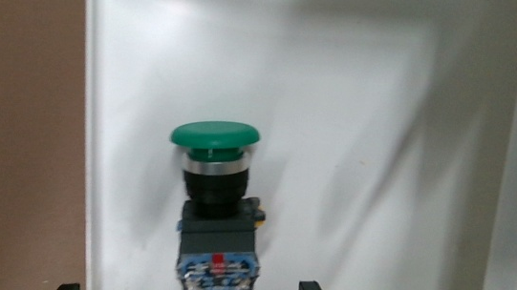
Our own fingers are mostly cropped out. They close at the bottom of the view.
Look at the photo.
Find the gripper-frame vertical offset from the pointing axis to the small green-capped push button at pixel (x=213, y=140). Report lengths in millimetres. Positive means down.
-61
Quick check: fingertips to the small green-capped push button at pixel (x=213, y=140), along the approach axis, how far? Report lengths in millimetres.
62
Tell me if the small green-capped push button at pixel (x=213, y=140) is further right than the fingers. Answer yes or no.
Yes
